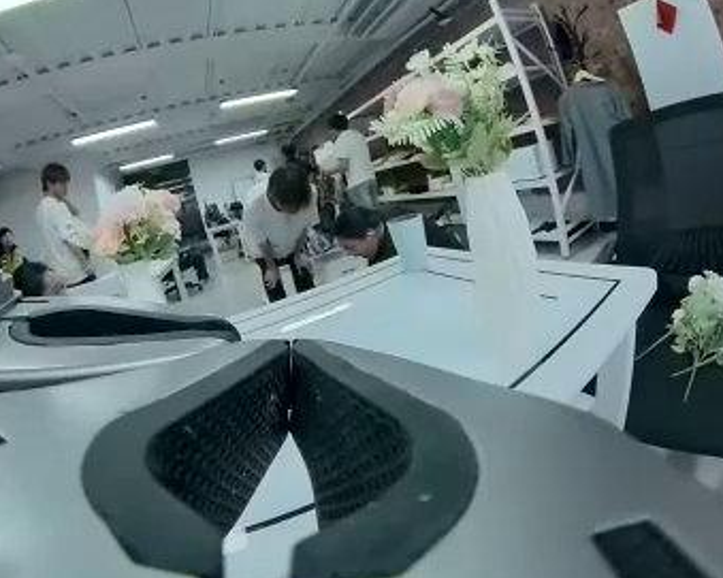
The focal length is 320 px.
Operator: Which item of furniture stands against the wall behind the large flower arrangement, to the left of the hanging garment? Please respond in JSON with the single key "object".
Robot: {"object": "shelving unit"}
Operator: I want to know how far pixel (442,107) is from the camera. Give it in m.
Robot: 0.30 metres
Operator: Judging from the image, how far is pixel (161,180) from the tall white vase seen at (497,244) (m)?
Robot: 4.88 metres
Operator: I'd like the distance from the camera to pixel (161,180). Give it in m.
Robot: 3.90 metres
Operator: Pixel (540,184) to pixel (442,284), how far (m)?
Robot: 2.06 metres
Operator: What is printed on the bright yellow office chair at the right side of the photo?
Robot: The chair at the right side is black rather than bright yellow, and no print is visible on it.
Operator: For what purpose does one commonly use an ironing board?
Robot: Pressing wrinkles out of clothing
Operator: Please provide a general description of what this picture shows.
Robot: The picture shows a wide-angle view past a robot's gripper of a busy indoor workspace, with flower arrangements, a white table, shelving and several people in the background.
